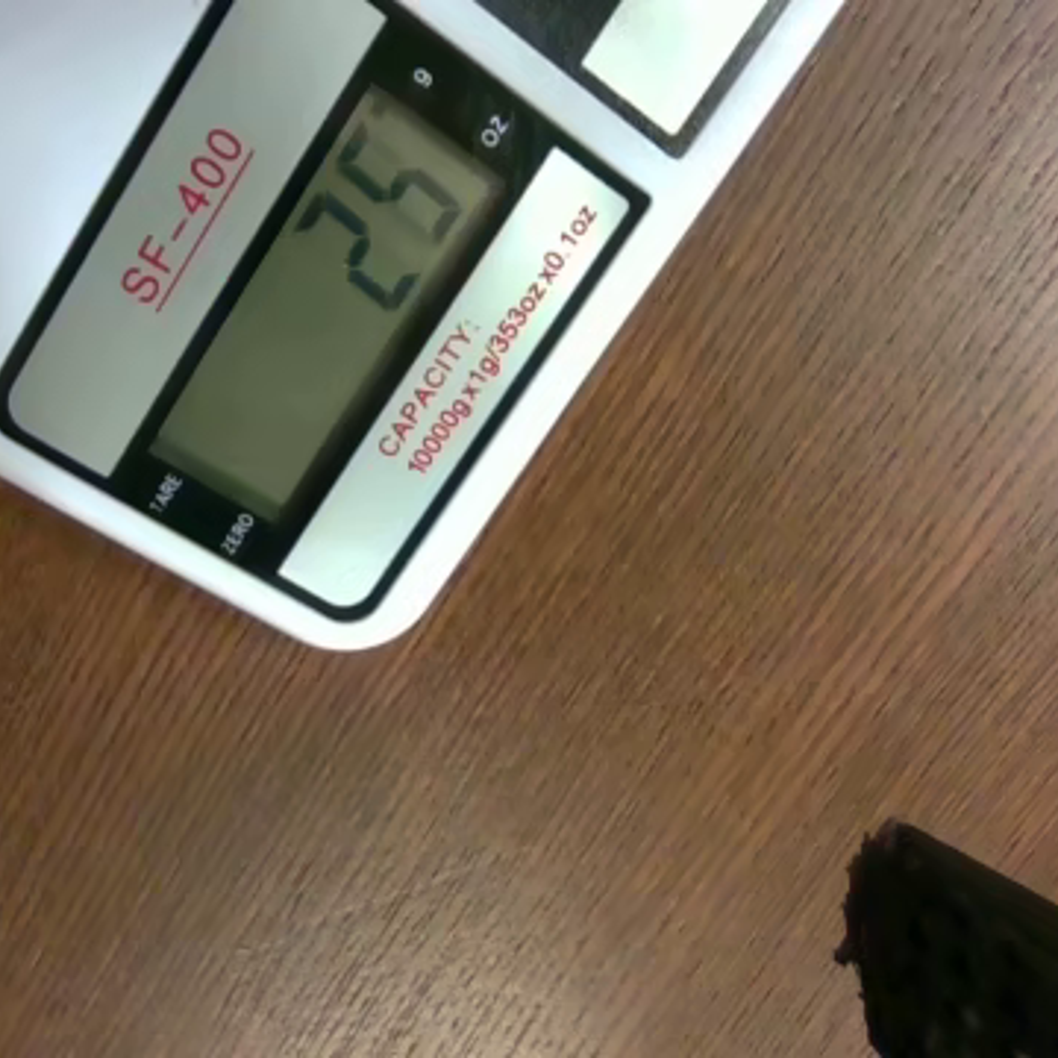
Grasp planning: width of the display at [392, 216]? approximately 1.9 cm
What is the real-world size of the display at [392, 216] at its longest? approximately 5.2 cm
